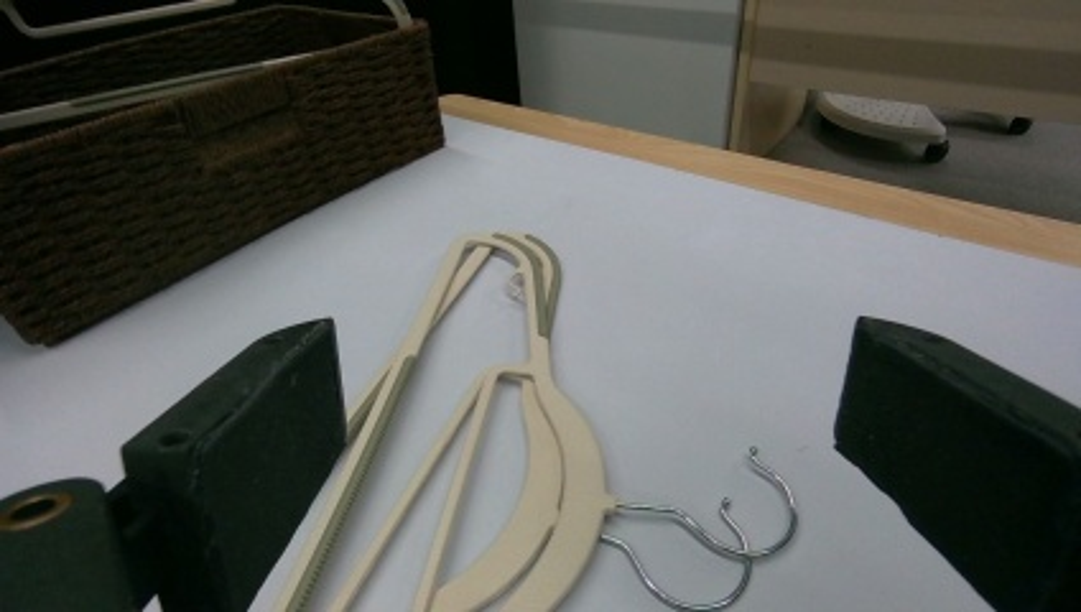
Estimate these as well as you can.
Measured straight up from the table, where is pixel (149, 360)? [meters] approx. 0.00 m
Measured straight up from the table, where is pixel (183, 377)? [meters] approx. 0.00 m
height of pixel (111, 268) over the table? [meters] approx. 0.04 m
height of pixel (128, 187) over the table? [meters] approx. 0.08 m
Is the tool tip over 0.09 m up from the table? yes
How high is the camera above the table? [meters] approx. 0.23 m
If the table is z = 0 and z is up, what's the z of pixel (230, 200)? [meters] approx. 0.04 m
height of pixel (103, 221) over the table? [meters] approx. 0.07 m
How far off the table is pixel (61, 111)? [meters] approx. 0.09 m
